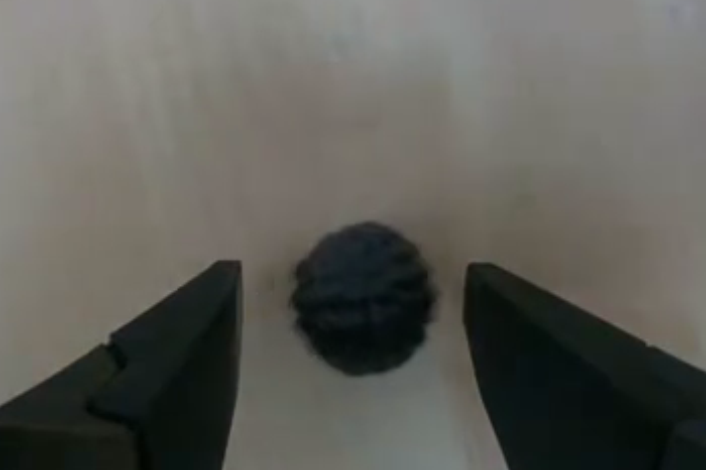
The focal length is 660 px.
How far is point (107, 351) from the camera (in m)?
0.073
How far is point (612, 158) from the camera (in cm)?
11.0
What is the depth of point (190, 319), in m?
0.081
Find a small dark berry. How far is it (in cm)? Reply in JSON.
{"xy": [360, 297], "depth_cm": 10.2}
